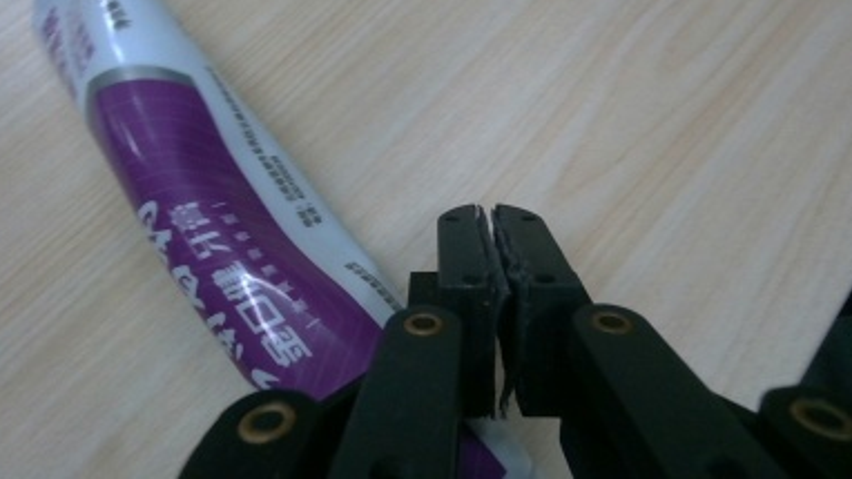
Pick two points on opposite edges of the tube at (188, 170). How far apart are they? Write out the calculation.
True span ≈ 3.3 cm
Edges: (137, 210), (255, 118)
Apparent span = sqrt((255 - 137)^2 + (210 - 118)^2) = 150 px
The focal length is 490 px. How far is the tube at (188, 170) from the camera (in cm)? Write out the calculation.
Distance from the camera = focal length * true span / apparent span = 490 * 3.3 / 150 = 10.8 cm
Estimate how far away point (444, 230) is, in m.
0.092
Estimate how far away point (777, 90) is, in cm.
13.3
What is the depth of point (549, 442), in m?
0.092
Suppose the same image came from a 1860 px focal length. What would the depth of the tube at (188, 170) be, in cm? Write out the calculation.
Distance from the camera = focal length * true span / apparent span = 1860 * 3.3 / 150 = 40.9 cm
